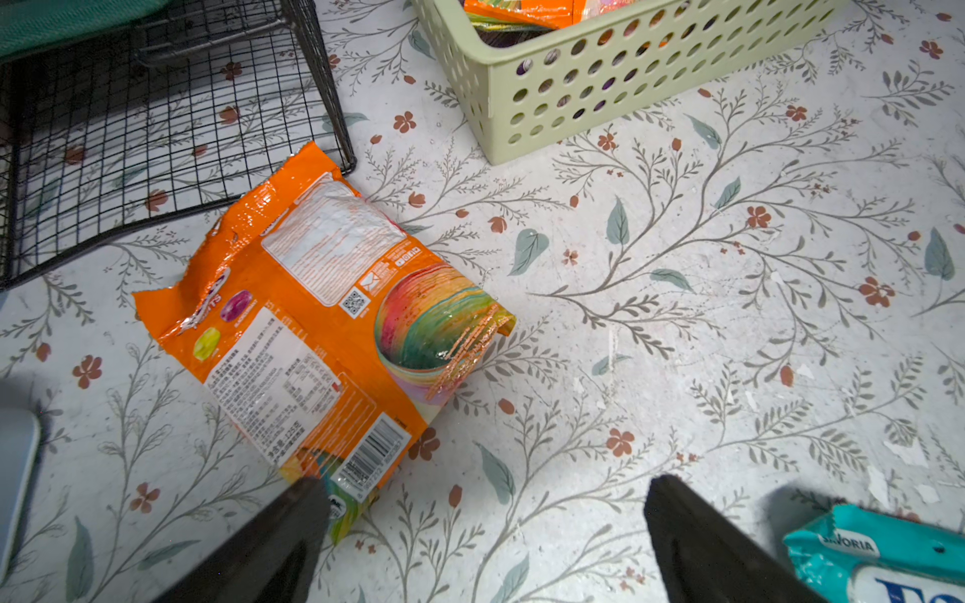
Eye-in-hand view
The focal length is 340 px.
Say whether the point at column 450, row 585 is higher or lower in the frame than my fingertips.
lower
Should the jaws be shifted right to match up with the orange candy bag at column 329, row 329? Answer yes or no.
no
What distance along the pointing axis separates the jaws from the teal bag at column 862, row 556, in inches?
approximately 1.0 in
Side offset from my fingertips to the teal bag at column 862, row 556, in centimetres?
17.2 cm right
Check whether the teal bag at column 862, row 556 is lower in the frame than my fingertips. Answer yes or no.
yes
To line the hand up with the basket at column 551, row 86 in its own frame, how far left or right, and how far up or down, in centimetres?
3.7 cm right; 10.2 cm up
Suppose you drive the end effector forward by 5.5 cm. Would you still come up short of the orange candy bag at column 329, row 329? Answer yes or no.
yes
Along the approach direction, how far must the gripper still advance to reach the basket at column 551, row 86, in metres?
approximately 0.147 m
